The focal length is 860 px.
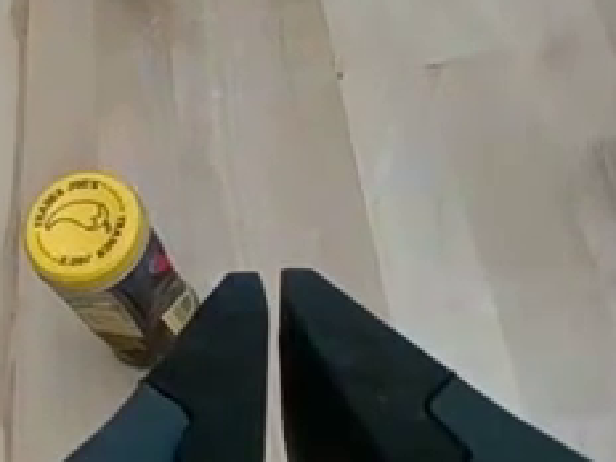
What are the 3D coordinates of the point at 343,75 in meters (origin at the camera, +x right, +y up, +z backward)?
(0.018, 0.087, -0.479)

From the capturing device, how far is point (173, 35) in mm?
511

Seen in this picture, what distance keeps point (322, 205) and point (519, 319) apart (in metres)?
0.11

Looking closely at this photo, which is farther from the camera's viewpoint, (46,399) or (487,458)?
(46,399)

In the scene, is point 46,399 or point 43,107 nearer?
point 46,399

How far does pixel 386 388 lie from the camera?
76 mm

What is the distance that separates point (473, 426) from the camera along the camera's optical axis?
7.0 cm

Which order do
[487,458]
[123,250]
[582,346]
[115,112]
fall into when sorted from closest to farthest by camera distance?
[487,458], [123,250], [582,346], [115,112]

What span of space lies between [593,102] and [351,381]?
0.41 meters

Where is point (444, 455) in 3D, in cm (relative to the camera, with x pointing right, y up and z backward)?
(0.9, -1.6, -6.5)

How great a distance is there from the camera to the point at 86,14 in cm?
52.9

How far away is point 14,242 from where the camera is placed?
458mm

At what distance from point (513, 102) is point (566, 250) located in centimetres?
8.6

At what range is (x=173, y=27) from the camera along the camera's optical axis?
0.51 meters

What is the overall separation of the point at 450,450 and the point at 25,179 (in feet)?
1.47

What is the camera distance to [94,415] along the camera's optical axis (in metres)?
0.41

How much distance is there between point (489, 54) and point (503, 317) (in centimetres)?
14.9

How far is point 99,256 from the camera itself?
326mm

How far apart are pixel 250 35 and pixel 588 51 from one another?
183 millimetres

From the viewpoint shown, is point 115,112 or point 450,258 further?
point 115,112

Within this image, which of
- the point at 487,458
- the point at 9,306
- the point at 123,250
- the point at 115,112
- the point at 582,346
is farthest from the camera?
the point at 115,112

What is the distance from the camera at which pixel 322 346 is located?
0.08 m

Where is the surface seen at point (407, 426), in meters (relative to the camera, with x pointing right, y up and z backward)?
(0.007, -0.015, -0.070)
